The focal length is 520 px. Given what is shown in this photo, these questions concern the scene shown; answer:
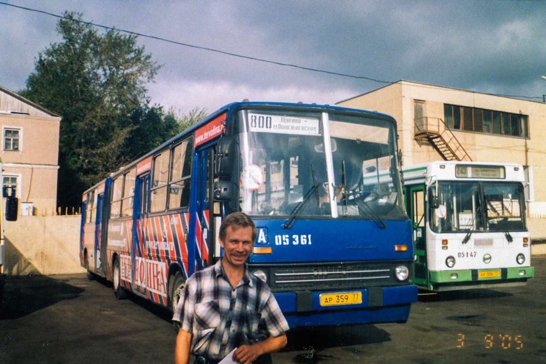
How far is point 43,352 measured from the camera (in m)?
7.09

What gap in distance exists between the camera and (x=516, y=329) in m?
8.23

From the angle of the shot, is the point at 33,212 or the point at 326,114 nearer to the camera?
the point at 326,114

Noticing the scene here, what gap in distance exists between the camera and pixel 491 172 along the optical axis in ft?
38.8

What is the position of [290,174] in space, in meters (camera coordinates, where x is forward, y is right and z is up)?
(6.51, 0.21, 0.09)

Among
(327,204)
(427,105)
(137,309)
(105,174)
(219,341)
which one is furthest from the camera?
(105,174)

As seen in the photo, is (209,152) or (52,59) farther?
(52,59)

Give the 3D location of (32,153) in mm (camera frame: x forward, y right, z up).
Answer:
(37312, -17106, 2059)

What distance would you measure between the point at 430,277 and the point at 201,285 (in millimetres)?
9296

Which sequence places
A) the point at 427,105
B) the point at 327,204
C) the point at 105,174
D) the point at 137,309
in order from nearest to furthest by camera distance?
the point at 327,204
the point at 137,309
the point at 427,105
the point at 105,174

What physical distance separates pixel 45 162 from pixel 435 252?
109 feet

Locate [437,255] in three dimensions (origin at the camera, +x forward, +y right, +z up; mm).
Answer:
(10992, 3444, -1543)

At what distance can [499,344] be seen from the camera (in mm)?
7125

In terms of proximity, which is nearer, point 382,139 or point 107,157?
point 382,139

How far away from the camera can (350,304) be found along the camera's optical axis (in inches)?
252

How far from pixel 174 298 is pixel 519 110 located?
3426cm

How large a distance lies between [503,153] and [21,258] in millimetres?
29683

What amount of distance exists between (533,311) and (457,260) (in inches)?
68.9

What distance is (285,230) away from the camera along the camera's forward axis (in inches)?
247

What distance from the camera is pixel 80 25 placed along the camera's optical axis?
45.3 m

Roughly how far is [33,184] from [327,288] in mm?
35512

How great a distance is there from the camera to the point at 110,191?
48.2 ft

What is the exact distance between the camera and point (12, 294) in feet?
47.0
